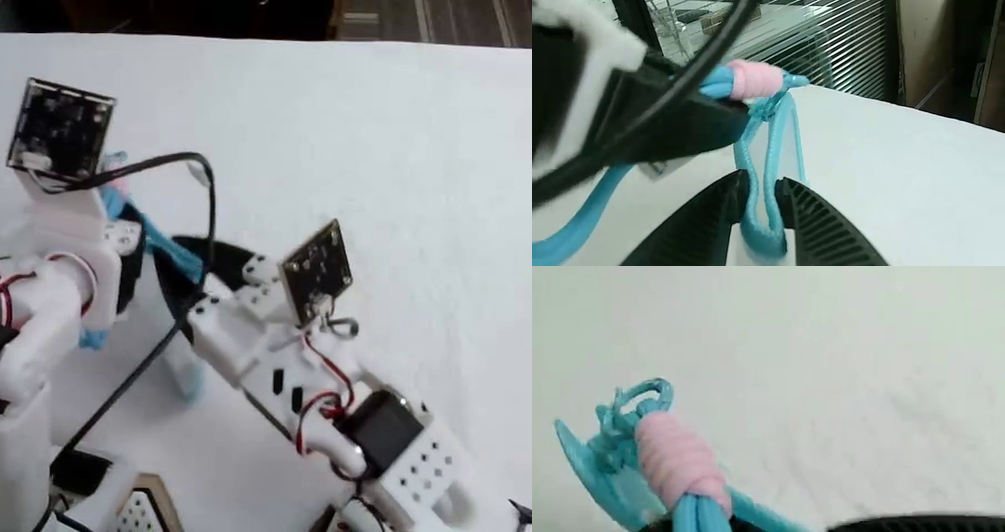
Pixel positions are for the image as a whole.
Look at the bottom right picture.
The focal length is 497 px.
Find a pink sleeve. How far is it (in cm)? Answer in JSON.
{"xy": [677, 463], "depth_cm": 12.7}
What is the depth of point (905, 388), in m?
0.409
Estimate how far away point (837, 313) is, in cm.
45.1
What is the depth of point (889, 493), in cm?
36.7
